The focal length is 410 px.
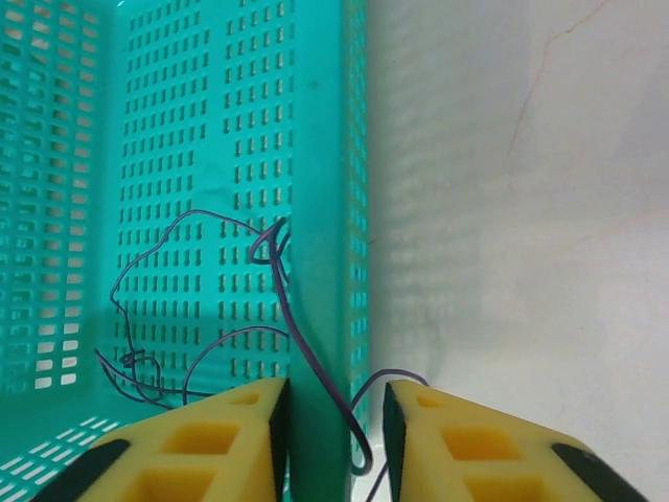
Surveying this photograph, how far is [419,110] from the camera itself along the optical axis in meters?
0.187

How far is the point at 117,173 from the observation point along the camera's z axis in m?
0.266

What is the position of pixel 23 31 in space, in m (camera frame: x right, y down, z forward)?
(-0.179, -0.127, 0.236)

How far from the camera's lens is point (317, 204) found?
0.276 feet

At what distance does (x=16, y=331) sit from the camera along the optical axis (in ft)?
0.744

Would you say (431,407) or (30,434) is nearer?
(431,407)

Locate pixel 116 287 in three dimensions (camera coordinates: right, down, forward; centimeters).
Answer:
(-13.6, 2.3, 25.6)

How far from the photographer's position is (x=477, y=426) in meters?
0.071

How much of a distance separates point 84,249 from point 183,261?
0.247 feet

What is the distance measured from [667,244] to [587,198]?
0.097 feet

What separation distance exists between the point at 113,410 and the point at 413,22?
0.887ft

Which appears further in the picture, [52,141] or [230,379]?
[52,141]

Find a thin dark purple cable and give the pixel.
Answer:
(296,333)

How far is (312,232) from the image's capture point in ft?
0.275

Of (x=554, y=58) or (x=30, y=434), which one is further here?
(x=30, y=434)

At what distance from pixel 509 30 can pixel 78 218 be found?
260mm

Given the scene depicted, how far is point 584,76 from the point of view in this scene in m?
0.158

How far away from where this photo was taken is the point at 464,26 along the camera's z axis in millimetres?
181
